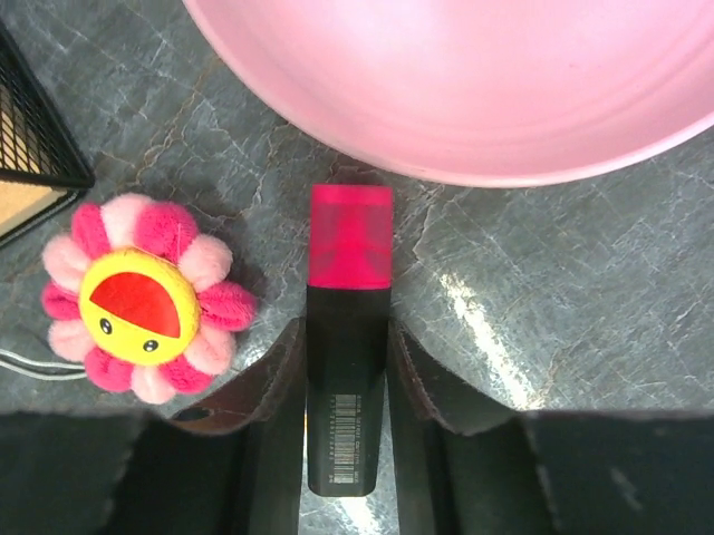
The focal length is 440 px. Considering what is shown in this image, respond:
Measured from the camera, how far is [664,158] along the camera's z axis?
141mm

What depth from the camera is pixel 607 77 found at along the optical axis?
131 mm

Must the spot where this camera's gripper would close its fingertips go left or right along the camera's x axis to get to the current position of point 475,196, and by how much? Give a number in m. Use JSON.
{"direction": "right", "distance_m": 0.042}

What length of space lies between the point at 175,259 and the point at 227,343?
3.2 centimetres

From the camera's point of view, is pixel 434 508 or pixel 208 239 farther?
pixel 208 239

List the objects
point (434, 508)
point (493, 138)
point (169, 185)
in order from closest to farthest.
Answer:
1. point (434, 508)
2. point (493, 138)
3. point (169, 185)

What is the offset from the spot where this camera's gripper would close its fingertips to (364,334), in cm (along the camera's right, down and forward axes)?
(0.5, 0.0, -1.4)

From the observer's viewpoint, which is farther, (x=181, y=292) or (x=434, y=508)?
(x=181, y=292)

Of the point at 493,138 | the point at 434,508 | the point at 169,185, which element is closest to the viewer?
the point at 434,508

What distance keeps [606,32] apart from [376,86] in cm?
7.2

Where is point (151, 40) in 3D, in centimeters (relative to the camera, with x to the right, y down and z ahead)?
(-7.0, -7.8, 14.7)

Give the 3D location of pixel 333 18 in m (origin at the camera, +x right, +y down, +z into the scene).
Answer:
(-0.007, -0.079, 0.136)

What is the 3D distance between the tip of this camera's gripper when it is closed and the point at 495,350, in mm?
51

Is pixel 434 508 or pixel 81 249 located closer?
pixel 434 508

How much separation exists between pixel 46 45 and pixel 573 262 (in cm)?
19.5

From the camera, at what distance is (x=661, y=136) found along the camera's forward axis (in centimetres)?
11.6

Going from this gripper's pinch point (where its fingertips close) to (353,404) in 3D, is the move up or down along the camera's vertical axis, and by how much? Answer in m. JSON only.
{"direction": "down", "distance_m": 0.023}

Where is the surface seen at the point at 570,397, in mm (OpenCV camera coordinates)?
(75, 45, 151)

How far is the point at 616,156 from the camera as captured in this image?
116 mm

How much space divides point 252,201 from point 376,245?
0.157 ft

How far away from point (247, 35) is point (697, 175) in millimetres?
149

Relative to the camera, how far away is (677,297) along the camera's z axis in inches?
5.73

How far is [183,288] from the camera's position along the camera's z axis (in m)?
0.135

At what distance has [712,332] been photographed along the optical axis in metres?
0.146

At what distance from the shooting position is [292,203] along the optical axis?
0.150 m

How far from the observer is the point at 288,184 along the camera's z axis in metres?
0.149

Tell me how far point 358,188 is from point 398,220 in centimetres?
2.3
